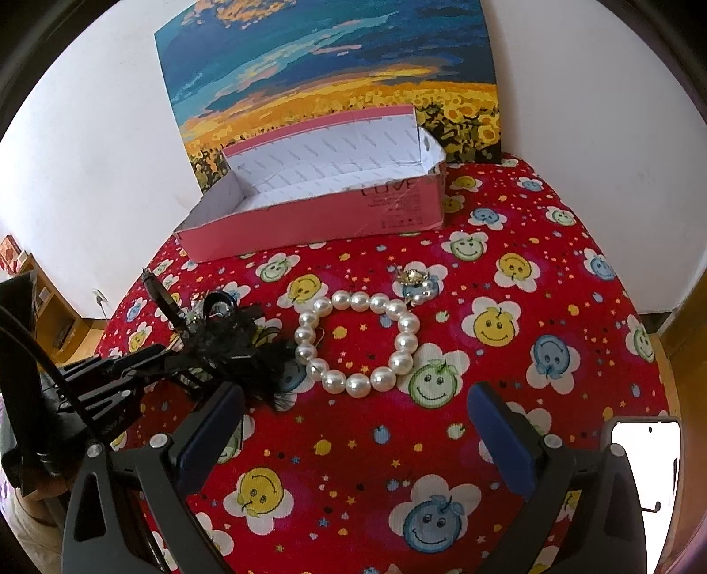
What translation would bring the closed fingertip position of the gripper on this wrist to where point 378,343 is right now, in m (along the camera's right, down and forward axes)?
(0.013, -0.014, 0.032)

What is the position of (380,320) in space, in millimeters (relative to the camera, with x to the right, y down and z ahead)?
(16, 9, 172)

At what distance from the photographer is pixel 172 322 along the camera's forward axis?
0.615ft

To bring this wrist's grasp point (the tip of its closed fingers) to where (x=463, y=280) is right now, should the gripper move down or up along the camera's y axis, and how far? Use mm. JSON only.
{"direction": "up", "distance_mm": 54}

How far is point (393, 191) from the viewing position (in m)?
0.19

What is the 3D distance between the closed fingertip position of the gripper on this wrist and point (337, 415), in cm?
2.4

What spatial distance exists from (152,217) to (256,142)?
1.452 feet

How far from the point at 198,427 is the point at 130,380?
0.10 metres

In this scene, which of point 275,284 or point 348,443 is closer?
point 348,443

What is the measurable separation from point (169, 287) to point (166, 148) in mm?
371

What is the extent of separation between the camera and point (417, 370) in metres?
0.14

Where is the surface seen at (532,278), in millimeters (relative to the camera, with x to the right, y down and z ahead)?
(127, -19, 163)

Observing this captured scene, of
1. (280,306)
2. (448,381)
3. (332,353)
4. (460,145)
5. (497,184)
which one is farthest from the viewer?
(460,145)

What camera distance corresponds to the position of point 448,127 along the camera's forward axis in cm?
28.6

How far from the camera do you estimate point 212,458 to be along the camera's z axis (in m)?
0.07

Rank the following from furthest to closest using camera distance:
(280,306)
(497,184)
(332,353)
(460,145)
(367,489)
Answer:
(460,145) → (497,184) → (280,306) → (332,353) → (367,489)

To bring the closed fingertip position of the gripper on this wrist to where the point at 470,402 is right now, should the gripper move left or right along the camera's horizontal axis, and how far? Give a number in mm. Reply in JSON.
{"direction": "right", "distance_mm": 47}

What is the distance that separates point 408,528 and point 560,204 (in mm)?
315

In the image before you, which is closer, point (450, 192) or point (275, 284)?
point (275, 284)

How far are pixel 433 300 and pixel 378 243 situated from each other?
0.247ft

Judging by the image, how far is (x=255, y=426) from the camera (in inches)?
5.41

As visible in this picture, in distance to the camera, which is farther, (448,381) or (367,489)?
(448,381)

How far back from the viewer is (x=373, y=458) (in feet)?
0.38

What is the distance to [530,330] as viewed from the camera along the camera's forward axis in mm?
140

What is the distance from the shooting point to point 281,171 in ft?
1.14

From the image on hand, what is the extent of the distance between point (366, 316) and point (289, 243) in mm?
116

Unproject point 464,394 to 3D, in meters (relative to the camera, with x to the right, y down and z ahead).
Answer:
(0.057, 0.046, 0.127)
